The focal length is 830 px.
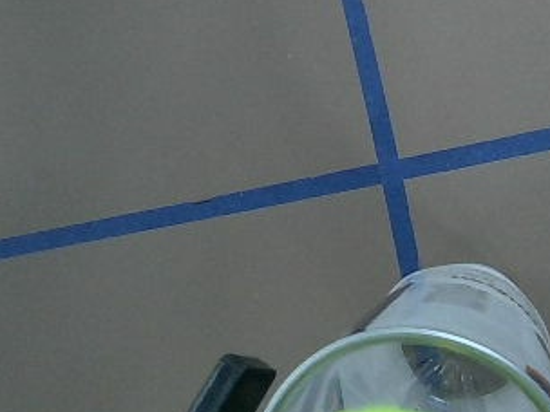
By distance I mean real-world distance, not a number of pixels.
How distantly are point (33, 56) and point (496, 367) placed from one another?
0.311 metres

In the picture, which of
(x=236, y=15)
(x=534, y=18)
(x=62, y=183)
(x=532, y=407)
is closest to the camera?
(x=532, y=407)

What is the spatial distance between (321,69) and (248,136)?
0.048m

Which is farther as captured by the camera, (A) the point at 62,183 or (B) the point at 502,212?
(A) the point at 62,183

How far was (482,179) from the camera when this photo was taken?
0.380 metres

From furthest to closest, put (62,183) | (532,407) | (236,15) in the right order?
(62,183), (236,15), (532,407)

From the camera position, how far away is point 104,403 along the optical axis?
43.1 centimetres

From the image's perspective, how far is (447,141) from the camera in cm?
38.3

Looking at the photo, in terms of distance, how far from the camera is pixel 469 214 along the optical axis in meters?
0.382

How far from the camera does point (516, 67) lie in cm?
37.4

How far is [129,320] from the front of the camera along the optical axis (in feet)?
1.398

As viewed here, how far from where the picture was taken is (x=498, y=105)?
377 millimetres

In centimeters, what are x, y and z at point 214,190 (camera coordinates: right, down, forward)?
(-3.0, -0.8, 41.2)

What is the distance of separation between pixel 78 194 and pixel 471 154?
197 mm

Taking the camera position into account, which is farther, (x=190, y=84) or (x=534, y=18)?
(x=190, y=84)

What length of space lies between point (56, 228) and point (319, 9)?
174 mm

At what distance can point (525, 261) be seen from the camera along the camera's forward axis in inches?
14.85

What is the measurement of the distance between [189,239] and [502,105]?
0.164 m

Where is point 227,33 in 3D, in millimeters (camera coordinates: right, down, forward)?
(-23, -85, 407)

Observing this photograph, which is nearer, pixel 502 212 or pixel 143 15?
pixel 502 212

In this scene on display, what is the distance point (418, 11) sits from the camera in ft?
1.260

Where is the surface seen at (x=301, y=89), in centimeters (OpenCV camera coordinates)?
(1.3, -5.6, 40.0)

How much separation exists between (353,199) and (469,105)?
7.0 centimetres
